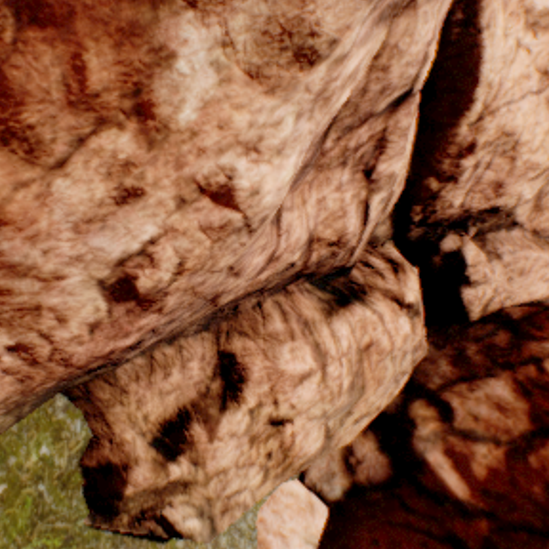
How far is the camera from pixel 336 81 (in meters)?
2.76

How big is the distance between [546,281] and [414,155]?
7.10 feet

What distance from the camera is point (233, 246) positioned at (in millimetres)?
3091

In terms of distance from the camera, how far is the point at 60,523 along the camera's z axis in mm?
3648

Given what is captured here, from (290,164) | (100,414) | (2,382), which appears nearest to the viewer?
(290,164)

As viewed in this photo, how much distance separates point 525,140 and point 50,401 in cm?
408

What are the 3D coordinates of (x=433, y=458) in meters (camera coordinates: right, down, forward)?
(1.17, 1.42, 5.01)

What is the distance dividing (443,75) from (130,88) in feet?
9.65

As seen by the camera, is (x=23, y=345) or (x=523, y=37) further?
(x=523, y=37)

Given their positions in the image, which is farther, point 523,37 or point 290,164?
point 523,37

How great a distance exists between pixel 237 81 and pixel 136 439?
2409 mm

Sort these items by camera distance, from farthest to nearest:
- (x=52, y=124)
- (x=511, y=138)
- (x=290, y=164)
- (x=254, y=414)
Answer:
(x=511, y=138) > (x=254, y=414) > (x=290, y=164) > (x=52, y=124)

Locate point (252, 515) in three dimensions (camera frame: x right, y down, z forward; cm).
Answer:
(-20, 183, 468)

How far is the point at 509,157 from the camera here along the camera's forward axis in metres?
5.16

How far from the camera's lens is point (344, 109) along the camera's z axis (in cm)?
359

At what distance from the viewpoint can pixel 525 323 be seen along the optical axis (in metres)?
5.79

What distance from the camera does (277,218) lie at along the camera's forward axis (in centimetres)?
366

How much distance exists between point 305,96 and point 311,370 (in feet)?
7.32

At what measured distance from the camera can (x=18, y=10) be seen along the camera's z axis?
6.72 ft

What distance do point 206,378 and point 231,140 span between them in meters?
1.96

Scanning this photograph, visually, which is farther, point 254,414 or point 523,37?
point 523,37

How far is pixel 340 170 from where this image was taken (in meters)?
3.99

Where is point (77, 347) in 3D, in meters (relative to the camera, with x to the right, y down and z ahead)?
(-1.07, 0.40, 3.15)
